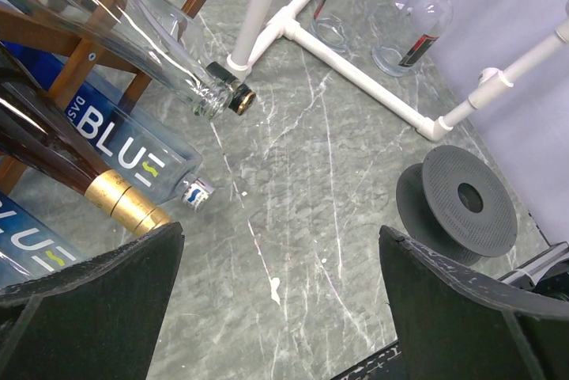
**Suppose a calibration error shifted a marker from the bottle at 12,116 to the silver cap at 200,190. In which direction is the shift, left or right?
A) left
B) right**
B) right

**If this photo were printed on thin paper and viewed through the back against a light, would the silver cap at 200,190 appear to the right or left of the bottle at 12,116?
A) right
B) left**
B) left

